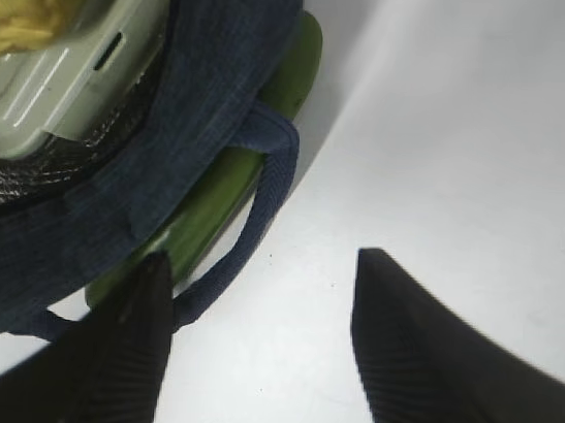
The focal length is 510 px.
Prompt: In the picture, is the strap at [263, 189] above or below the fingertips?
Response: Above

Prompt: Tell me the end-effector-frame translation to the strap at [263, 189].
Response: 0.1 inches to the right, 1.3 inches down, 4.7 inches forward

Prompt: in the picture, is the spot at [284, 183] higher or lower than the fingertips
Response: Higher

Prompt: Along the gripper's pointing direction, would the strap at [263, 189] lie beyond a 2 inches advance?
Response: Yes

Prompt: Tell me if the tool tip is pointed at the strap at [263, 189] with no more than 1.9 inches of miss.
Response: Yes

